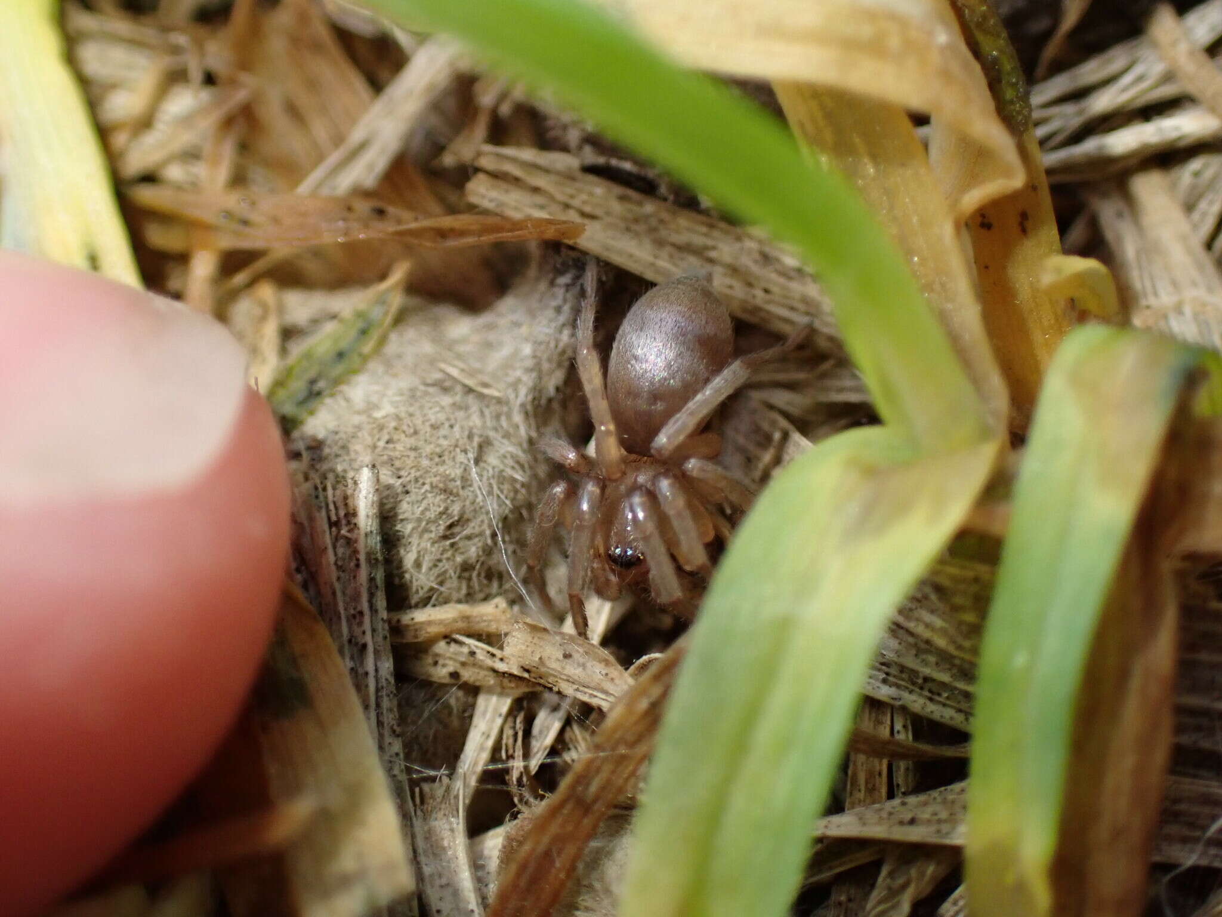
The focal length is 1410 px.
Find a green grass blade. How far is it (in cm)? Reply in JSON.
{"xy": [336, 352], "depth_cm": 3.2}
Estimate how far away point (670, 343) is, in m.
0.03
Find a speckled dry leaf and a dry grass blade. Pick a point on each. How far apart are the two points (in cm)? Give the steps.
Speckled dry leaf: pixel (654, 235), depth ≈ 3.2 cm
Dry grass blade: pixel (325, 220), depth ≈ 3.2 cm
Gap in the image plane ≈ 0.7 cm
Depth gap = 3.2 - 3.2 = 0.0 cm
Straight-line distance = sqrt(gap in the image plane^2 + depth gap^2) = sqrt(0.7^2 + 0.0^2) = 0.7 cm
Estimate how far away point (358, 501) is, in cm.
2.9
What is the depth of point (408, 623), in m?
0.03
